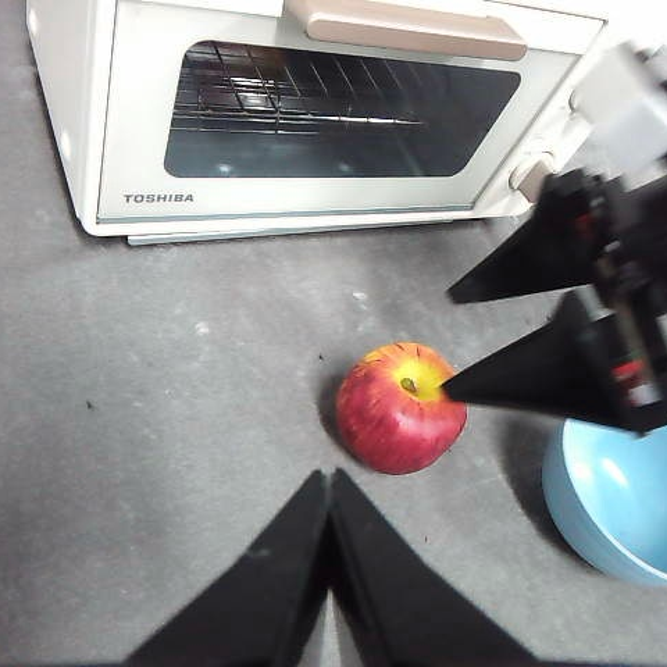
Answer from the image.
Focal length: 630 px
Where's the bowl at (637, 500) relative to the claw, left or right?
[a] left
[b] right
Answer: b
How far should the end effector advance along its axis to be level with the apple?
[a] 19.7 centimeters
[b] 42.3 centimeters
Answer: a
For the apple, what's the left/right correction for the gripper?
[a] left 3.7 centimeters
[b] right 3.7 centimeters
Answer: b
Tell me whether the jaws would still fall short of the bowl once pushed 61 centimeters along their axis.
[a] No
[b] Yes
Answer: a
